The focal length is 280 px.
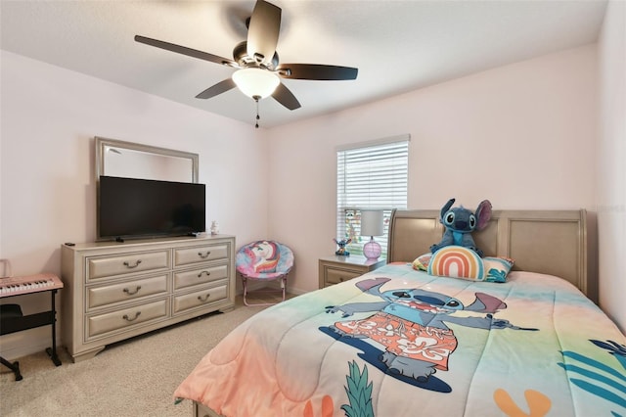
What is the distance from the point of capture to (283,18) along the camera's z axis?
5.98ft

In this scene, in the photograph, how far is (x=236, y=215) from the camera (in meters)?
4.04

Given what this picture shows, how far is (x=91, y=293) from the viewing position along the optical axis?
2.34 meters

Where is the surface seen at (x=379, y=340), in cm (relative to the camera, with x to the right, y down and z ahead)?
(26, 51, 108)

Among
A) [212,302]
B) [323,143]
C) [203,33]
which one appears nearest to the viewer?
[203,33]

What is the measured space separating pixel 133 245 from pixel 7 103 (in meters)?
1.51

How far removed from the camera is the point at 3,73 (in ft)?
7.44

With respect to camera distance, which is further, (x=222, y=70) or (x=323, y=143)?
(x=323, y=143)

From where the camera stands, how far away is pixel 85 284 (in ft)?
7.57

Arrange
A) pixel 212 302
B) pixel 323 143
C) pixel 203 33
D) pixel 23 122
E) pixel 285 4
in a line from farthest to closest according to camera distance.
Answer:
pixel 323 143 → pixel 212 302 → pixel 23 122 → pixel 203 33 → pixel 285 4

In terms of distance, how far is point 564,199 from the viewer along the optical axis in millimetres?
2234

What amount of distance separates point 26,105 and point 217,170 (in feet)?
6.11

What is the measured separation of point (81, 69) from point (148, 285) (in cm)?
210

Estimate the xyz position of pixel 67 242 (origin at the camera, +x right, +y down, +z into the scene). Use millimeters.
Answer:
(-2300, 317, 2607)

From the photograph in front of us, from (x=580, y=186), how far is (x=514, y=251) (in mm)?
693

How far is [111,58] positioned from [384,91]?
2567 mm

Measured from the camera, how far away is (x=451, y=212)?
8.03 feet

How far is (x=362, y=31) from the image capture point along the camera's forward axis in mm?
1979

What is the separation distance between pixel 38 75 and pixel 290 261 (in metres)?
3.20

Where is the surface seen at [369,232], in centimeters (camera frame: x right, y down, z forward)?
(63, 27, 310)

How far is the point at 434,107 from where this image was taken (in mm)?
2869

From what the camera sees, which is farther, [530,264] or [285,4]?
[530,264]

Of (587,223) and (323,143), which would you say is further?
(323,143)
